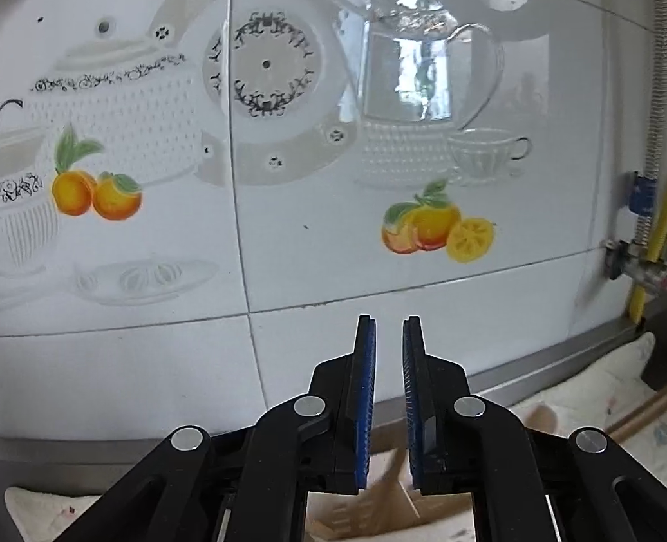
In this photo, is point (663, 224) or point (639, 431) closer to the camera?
point (639, 431)

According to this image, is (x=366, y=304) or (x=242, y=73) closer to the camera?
(x=242, y=73)

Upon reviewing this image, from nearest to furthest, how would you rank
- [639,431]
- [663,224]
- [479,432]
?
[479,432]
[639,431]
[663,224]

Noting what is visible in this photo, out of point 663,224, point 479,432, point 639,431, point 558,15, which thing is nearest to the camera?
point 479,432

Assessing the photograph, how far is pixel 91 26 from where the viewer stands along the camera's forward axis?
175 mm

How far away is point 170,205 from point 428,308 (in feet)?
0.69

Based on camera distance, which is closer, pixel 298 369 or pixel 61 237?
pixel 61 237

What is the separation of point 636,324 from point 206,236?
50.5cm

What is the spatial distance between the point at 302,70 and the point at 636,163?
0.37 metres

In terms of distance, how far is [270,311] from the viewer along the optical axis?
0.922 feet

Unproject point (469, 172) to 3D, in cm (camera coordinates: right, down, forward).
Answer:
(10.2, -7.4, 27.9)

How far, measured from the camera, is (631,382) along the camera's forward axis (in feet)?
1.39

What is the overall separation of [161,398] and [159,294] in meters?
0.09

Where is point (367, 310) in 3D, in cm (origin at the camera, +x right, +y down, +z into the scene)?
(2.6, 3.0, 30.2)

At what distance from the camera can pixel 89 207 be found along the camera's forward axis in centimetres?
21.9

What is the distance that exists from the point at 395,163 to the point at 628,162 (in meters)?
0.28

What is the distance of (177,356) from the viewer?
275mm

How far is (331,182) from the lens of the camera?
0.26 m

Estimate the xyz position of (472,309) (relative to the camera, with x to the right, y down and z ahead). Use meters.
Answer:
(0.120, 0.035, 0.332)

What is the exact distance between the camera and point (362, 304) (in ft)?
0.98

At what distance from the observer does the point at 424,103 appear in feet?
0.82

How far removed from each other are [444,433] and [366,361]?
0.107 ft

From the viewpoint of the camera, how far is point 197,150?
22.6 cm
